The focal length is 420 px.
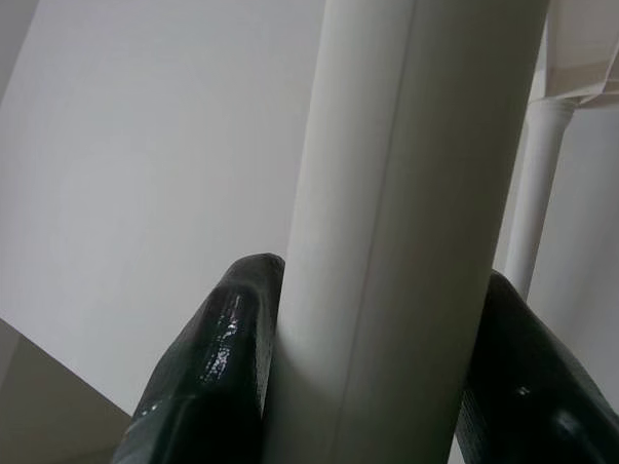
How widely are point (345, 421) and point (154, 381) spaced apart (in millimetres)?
28

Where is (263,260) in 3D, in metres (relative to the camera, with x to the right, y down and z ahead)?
(-0.009, 0.006, 0.084)

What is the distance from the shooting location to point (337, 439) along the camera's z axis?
61 mm

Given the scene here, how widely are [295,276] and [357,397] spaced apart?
2.0cm

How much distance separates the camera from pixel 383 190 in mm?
58

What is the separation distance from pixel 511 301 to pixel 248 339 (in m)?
0.044

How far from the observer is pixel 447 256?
58 mm

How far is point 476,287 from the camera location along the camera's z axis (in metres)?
0.061

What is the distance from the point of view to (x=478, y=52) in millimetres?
55

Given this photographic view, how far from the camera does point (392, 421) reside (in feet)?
0.199

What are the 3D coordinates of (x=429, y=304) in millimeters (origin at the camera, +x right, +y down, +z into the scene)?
(17, 10, 59)

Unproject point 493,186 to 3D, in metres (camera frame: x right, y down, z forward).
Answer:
(0.026, -0.006, 0.058)

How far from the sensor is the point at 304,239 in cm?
6.4

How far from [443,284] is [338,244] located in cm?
1.6

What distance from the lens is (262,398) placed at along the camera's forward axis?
0.224ft

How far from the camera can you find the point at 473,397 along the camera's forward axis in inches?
2.58

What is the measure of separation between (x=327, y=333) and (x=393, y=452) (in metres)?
0.021
